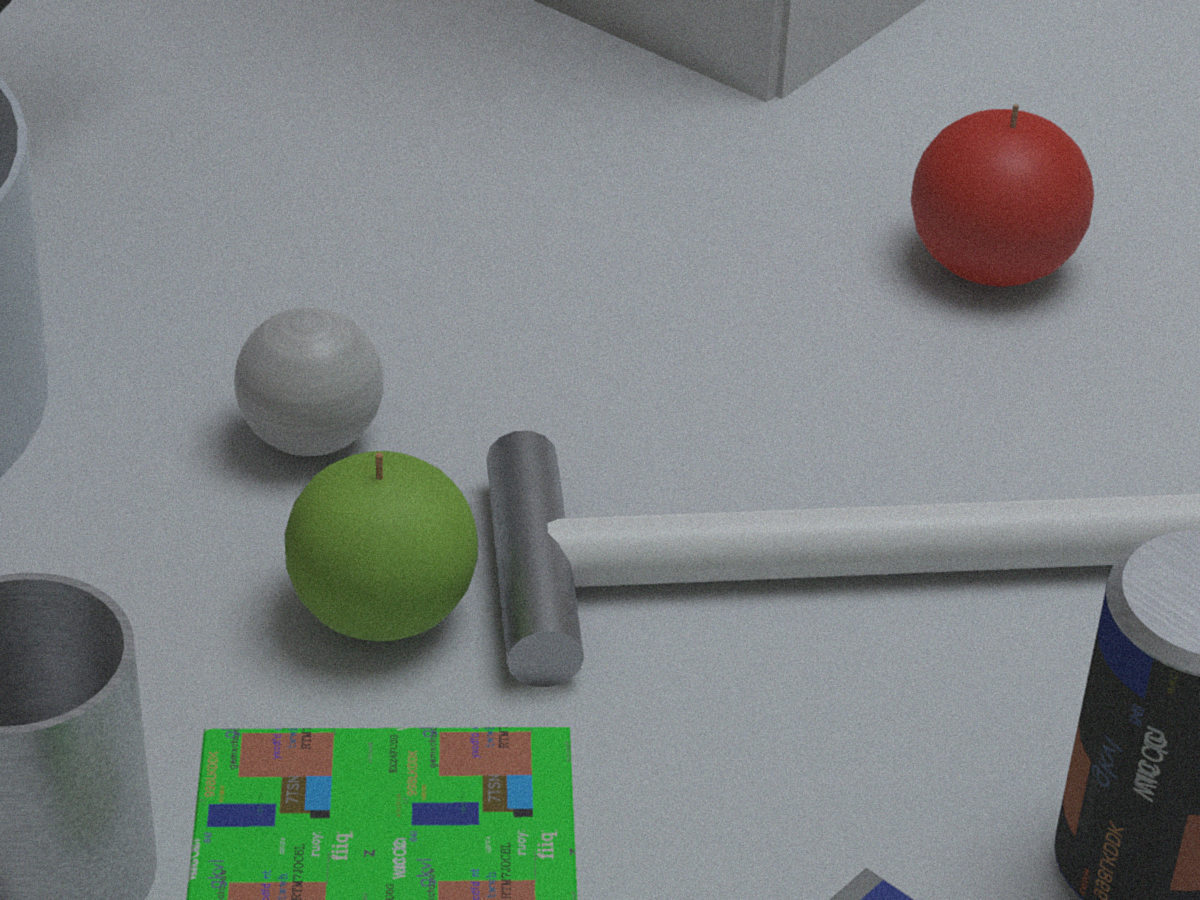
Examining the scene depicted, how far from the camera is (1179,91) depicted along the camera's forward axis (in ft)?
4.15

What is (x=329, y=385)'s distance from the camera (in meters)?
1.00

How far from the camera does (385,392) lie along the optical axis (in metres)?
1.07

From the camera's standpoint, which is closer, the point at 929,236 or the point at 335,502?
the point at 335,502

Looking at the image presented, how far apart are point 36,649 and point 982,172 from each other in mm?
447

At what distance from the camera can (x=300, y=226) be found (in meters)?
1.16

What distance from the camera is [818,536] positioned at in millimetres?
974

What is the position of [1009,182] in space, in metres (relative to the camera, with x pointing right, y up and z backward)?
(0.166, 0.108, -1.090)

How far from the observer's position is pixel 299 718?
0.93 meters

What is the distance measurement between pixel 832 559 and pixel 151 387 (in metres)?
0.28

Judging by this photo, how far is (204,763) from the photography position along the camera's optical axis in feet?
2.26

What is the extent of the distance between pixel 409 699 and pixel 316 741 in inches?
9.45

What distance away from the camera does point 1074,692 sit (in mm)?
950

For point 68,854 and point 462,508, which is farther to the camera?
point 462,508

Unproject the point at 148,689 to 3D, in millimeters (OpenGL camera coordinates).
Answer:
(-157, -83, -936)

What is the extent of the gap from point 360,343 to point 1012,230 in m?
0.27

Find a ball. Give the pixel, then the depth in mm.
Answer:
(309, 381), 998 mm

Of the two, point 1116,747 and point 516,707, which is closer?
point 1116,747
